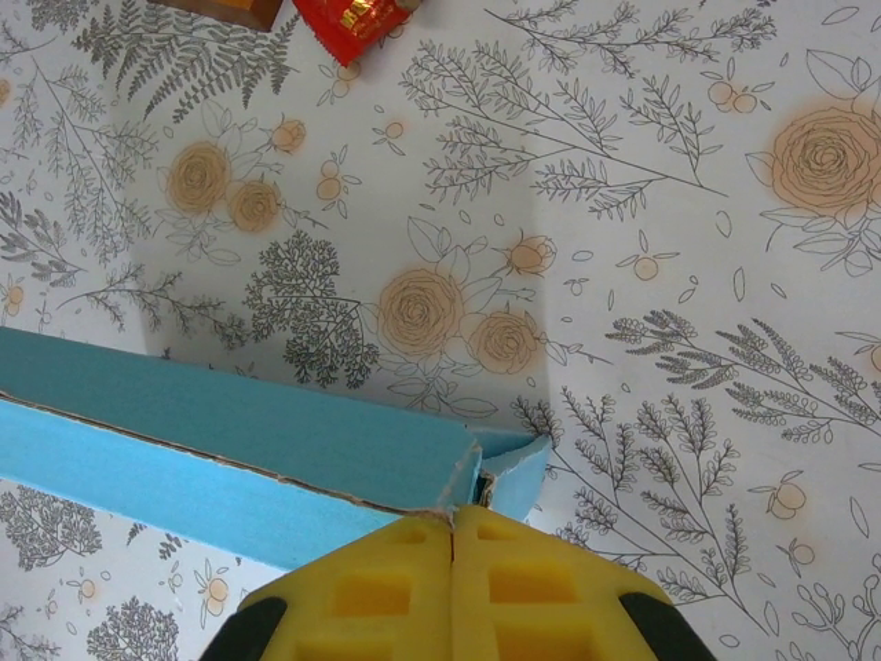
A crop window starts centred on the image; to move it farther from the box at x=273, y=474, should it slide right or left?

right

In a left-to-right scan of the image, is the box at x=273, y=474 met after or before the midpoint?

before

